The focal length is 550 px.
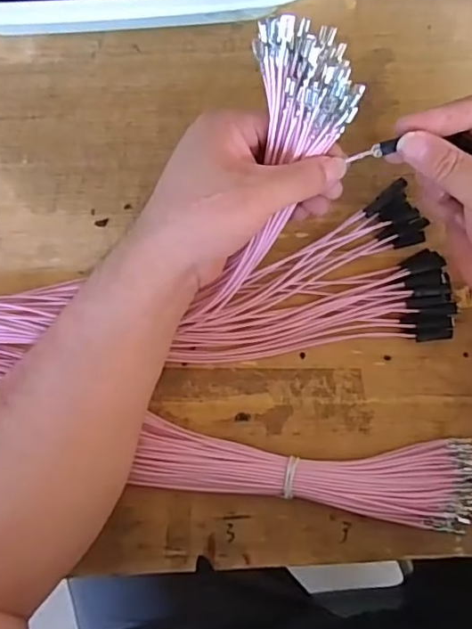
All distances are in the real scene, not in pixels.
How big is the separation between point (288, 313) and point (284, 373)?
4.4 cm

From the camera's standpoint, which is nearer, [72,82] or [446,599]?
[72,82]

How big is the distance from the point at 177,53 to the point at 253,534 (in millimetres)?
354

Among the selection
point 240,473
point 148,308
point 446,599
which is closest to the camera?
point 148,308

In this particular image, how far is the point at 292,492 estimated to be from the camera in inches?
14.89

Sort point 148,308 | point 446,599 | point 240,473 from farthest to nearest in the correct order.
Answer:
point 446,599 → point 240,473 → point 148,308

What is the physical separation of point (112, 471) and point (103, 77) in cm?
28.0

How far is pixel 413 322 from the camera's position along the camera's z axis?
0.385m

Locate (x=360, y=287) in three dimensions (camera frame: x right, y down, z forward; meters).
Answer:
(0.089, -0.020, 0.390)

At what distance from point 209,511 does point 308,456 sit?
78 millimetres

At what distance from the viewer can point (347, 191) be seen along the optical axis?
403mm

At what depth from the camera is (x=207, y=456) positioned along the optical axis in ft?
1.251

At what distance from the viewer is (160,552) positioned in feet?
1.320

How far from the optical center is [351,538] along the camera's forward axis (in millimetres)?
397

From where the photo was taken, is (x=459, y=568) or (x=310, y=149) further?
(x=459, y=568)

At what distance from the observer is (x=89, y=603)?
509 millimetres

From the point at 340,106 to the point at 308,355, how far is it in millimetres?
178

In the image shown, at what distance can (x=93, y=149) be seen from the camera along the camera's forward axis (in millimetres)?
409

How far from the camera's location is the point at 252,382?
40.3cm

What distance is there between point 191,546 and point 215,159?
264mm

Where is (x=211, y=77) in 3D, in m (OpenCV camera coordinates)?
(-0.019, -0.180, 0.408)

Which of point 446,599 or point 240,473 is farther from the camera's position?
point 446,599

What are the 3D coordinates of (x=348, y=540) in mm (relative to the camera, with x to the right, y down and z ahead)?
(79, 155, 397)
